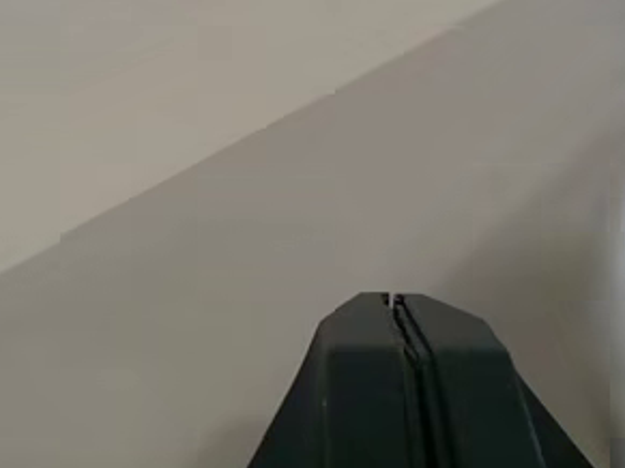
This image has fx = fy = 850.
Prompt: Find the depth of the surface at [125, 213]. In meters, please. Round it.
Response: 0.22 m

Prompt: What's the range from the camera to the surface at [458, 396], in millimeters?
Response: 69 mm

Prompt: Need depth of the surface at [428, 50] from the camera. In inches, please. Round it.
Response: 12 in

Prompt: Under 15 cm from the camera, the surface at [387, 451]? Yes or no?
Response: Yes

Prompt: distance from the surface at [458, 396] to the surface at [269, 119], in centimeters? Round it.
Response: 20 cm

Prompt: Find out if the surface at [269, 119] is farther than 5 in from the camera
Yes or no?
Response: Yes

